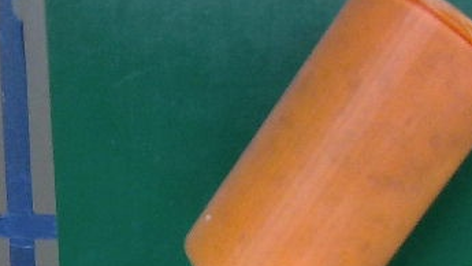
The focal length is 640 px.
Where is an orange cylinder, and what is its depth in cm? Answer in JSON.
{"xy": [404, 82], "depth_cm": 13.3}
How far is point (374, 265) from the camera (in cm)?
14.8
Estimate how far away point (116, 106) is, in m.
0.175
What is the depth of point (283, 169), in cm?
13.9
